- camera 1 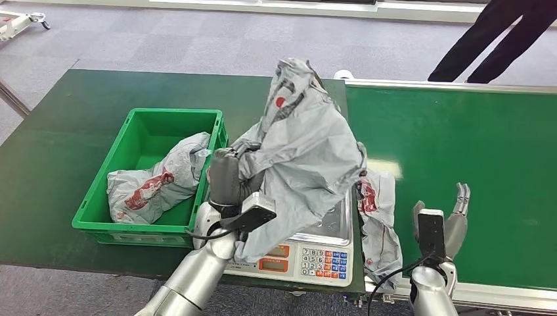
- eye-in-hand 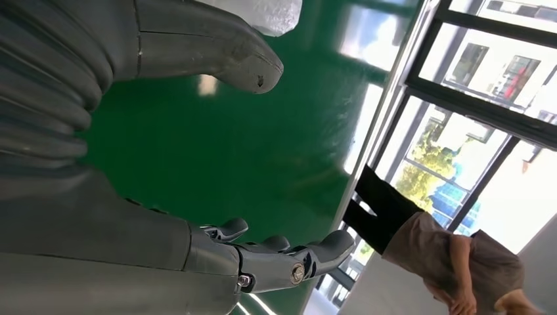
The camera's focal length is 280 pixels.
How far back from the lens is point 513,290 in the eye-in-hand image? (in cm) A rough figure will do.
111
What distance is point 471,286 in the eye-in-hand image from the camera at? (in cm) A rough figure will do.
110
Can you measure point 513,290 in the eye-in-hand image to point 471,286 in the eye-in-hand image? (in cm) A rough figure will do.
17
